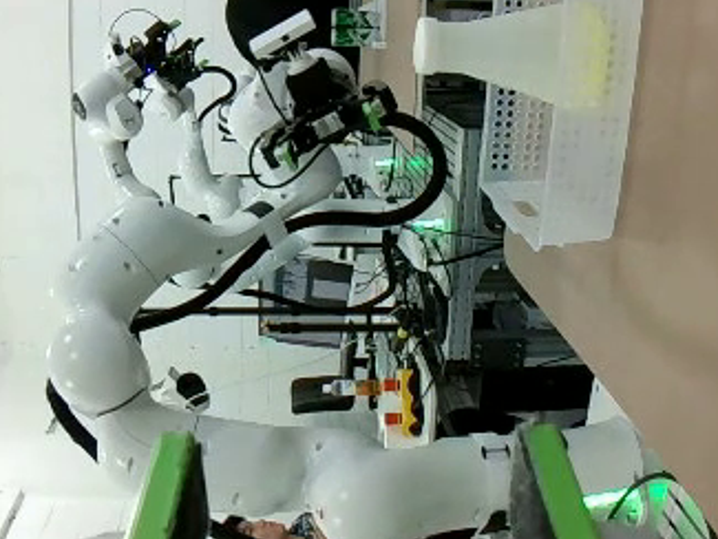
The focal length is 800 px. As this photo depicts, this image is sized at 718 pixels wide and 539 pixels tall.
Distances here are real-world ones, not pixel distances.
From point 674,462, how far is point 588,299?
0.22 metres

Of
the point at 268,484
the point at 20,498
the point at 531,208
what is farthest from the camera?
the point at 20,498

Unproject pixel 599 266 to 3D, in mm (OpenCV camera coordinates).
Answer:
(225, -2, 726)

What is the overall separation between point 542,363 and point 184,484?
2.26 metres

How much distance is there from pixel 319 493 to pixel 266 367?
3.72 metres

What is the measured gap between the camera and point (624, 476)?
2.863 feet

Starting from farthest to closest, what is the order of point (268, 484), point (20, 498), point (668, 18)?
point (20, 498), point (268, 484), point (668, 18)

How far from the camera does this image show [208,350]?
442.8 cm

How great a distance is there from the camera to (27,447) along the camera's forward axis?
13.230 feet

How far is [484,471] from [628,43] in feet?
1.62

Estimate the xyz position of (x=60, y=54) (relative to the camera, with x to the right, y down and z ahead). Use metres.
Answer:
(-1.617, -1.169, 4.042)

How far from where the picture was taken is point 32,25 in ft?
12.96

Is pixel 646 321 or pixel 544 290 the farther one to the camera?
pixel 544 290

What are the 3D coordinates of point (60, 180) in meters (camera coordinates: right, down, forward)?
(-1.675, -0.500, 4.277)

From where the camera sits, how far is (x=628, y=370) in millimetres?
664

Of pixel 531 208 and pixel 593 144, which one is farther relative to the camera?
pixel 531 208

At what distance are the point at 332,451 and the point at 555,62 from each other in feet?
1.59

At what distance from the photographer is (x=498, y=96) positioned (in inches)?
32.85

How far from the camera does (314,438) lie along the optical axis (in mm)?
913

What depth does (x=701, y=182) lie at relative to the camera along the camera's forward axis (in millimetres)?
544

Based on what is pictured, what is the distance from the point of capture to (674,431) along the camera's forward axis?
0.57 meters

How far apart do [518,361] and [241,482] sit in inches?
56.91
